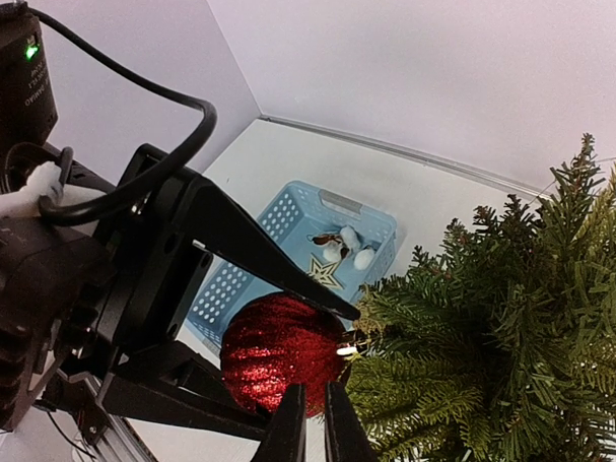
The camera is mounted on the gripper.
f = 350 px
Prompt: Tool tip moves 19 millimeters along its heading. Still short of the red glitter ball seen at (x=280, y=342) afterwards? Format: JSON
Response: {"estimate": true}

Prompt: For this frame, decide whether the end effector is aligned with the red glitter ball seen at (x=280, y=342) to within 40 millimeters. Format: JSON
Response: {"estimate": true}

